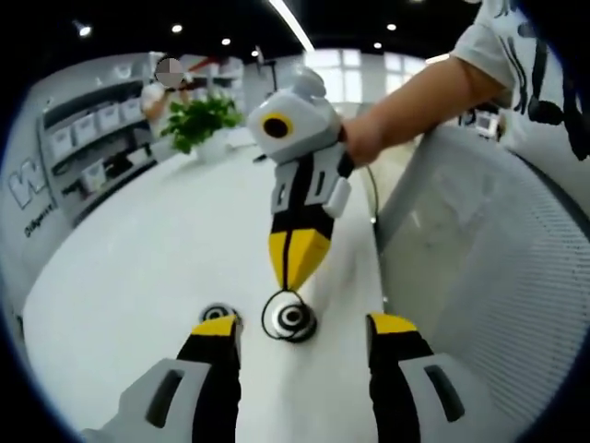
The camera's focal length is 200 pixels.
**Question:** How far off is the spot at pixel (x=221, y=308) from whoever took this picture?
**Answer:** about 18 cm

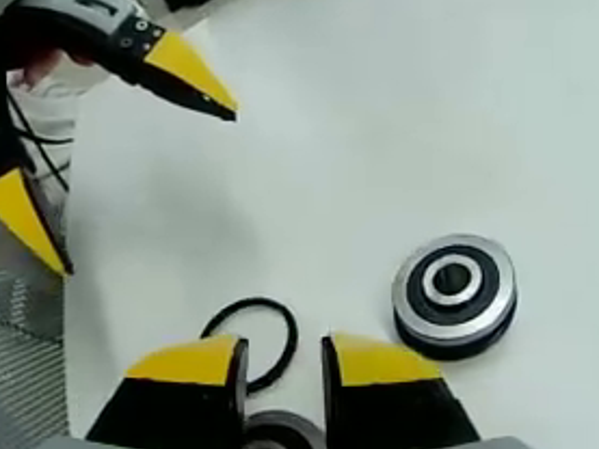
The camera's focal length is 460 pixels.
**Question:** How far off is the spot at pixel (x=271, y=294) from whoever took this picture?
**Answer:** about 19 cm

